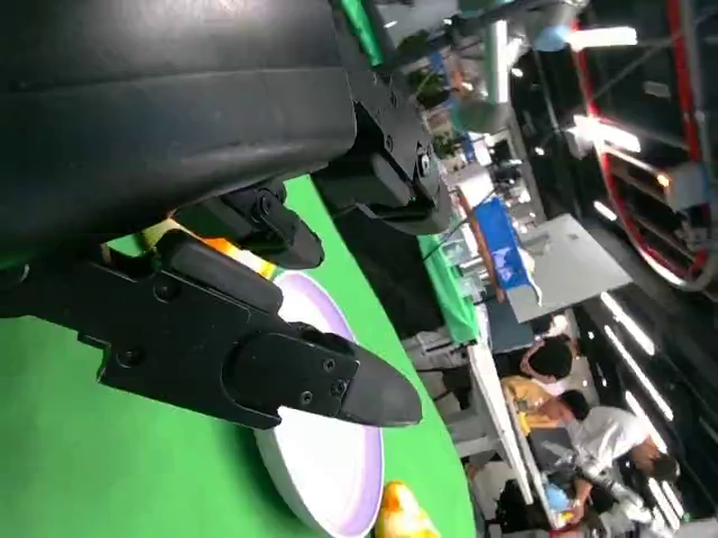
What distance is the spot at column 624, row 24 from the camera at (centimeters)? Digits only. 469.4
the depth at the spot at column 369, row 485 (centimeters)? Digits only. 36.2
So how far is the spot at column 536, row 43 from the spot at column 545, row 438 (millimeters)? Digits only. 2101
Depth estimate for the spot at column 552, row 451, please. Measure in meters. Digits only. 2.485
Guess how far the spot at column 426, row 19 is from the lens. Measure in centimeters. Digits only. 148.5
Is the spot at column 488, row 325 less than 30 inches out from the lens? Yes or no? no
